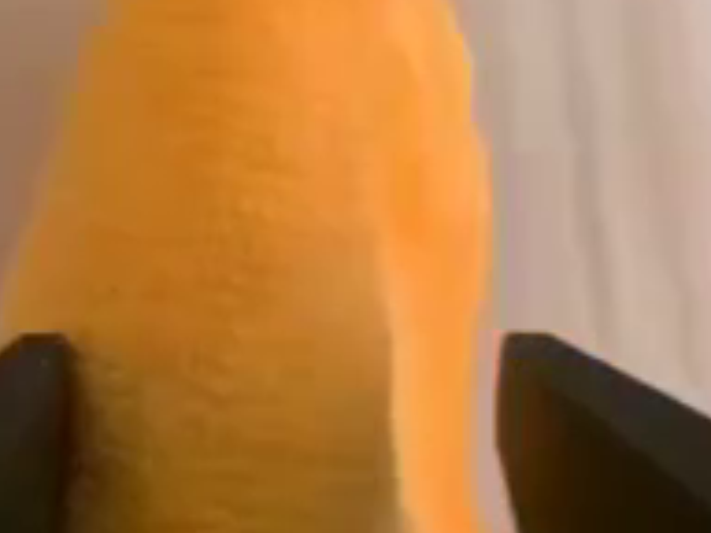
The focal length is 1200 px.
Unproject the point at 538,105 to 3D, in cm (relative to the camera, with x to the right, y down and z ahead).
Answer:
(3.7, -3.4, 25.9)

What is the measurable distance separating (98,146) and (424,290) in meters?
0.043

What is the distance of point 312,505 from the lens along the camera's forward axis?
104 millimetres

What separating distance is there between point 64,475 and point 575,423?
0.136 ft

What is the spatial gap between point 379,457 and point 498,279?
138mm

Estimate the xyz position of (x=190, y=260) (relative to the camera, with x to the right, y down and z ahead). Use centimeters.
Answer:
(-1.4, -0.1, 10.0)

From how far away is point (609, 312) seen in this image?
25.2cm

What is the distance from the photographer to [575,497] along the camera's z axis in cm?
9.7

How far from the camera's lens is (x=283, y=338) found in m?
0.101

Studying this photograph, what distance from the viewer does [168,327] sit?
3.96 inches

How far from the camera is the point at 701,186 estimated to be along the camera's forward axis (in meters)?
0.270

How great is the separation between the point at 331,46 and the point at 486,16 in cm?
16.3

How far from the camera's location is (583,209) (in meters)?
0.256

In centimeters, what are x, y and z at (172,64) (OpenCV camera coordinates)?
(-1.6, -1.7, 10.2)

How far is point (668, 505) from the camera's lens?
0.083 meters

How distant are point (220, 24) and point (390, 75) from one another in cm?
1.9

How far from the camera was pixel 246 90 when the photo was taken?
3.97 inches
